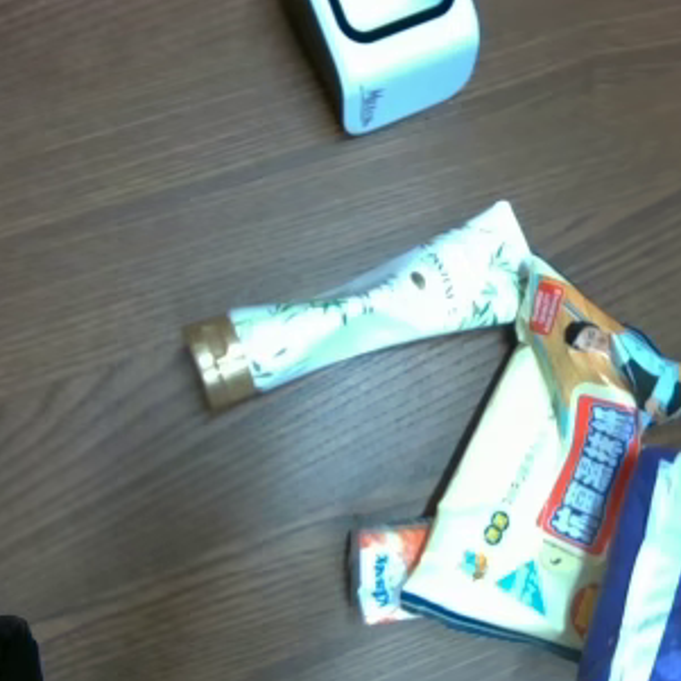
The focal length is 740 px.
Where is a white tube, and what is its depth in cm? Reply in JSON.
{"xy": [440, 292], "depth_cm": 41.7}
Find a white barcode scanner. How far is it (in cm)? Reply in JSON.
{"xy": [390, 39], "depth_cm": 40.5}
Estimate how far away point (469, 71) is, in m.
0.454
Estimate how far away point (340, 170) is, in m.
0.459
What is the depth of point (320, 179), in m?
0.456
